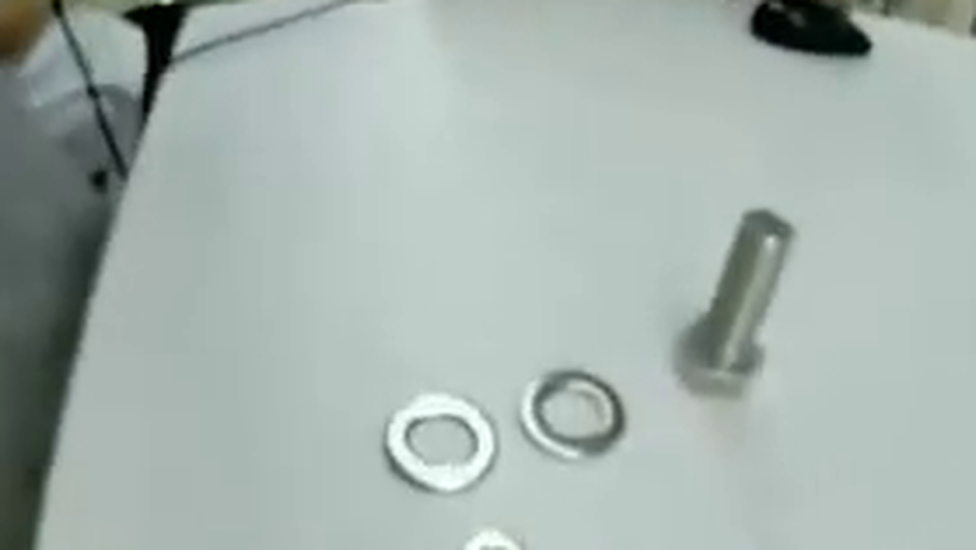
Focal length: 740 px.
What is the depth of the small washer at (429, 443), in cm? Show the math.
Physical size: about 3.4 cm
Opposite edges: (386, 443), (494, 443)
Size in pixels = 494 - 386 = 108 px
Depth = focal length * physical size / size in pixels = 740 * 3.4 / 108 = 23.3 cm
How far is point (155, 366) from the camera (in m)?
0.256
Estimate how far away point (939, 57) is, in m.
0.482
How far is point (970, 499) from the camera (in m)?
0.206
